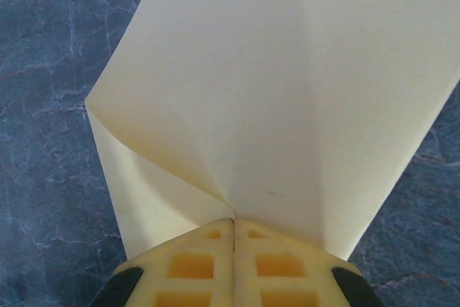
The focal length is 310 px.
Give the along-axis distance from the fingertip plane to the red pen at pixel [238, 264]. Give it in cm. I can't see the red pen here.
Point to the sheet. [296, 73]
